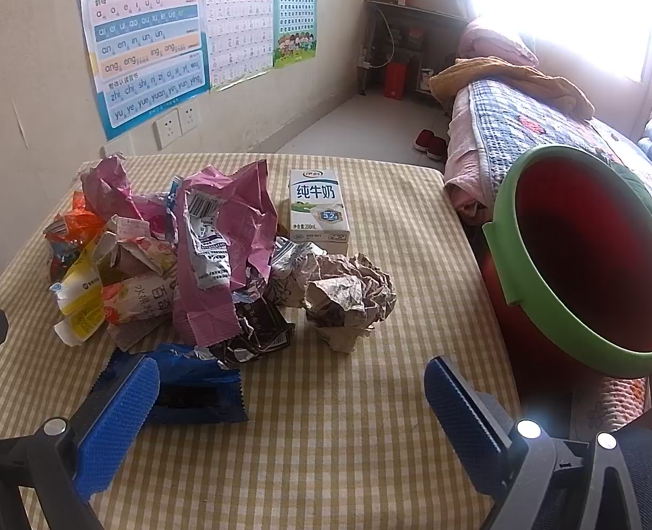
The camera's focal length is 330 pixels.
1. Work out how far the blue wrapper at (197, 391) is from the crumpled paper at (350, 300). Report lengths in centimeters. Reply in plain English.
Straight-line distance, the blue wrapper at (197, 391) to the crumpled paper at (350, 300): 10.3 cm.
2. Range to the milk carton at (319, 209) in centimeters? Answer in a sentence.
Looking through the camera, the milk carton at (319, 209) is about 29.7 cm away.
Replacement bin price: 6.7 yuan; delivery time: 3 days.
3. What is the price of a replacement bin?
6.7 yuan
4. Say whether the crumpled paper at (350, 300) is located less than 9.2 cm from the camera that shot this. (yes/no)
no
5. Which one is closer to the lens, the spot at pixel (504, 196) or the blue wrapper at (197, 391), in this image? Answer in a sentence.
Checking the spot at pixel (504, 196) against the blue wrapper at (197, 391), the one with less depth is the blue wrapper at (197, 391).
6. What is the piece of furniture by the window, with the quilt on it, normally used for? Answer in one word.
Sleeping
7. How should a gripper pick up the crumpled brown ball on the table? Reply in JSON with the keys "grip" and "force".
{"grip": "close around both sides of the ball", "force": "gentle"}
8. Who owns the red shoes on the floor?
The photo can't tell me who owns the red shoes.
